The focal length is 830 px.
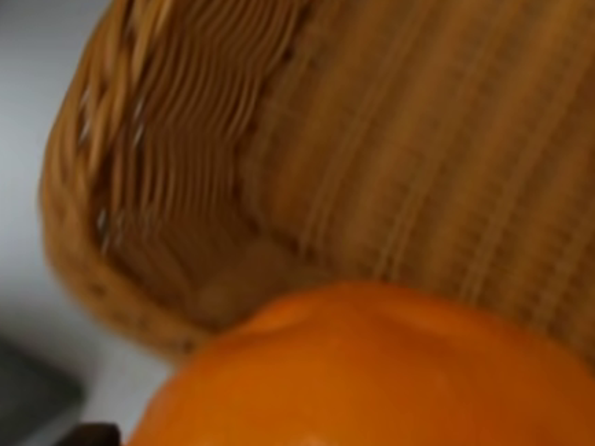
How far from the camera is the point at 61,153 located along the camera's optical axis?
0.191 m

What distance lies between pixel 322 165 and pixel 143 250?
6.8 cm

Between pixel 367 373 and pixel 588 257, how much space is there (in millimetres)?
181

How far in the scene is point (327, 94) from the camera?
24.7 cm

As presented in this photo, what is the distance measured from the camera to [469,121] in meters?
0.250

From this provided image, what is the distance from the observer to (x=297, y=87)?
0.246 m

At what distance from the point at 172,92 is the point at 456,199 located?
0.091m

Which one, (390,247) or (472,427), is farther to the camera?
(390,247)

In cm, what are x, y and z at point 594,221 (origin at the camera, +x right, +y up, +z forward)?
(9.0, 0.0, 24.7)

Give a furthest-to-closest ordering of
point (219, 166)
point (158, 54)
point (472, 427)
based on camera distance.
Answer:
point (219, 166)
point (158, 54)
point (472, 427)

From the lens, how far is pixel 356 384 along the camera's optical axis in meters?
0.083

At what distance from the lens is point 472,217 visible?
24.6 cm

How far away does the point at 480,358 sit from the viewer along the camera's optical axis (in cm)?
9.0

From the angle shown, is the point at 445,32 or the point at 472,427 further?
the point at 445,32

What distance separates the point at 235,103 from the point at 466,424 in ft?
0.549

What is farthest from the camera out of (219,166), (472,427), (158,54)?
(219,166)

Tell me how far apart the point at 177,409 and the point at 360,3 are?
0.182 meters

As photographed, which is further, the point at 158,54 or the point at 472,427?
the point at 158,54

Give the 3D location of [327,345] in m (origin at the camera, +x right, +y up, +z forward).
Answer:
(0.003, -0.013, 0.088)

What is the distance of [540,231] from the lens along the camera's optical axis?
24.6cm

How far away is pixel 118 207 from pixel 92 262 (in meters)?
0.015

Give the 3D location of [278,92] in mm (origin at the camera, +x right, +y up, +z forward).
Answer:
(-6, 38, 246)

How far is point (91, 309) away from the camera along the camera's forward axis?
0.195 metres
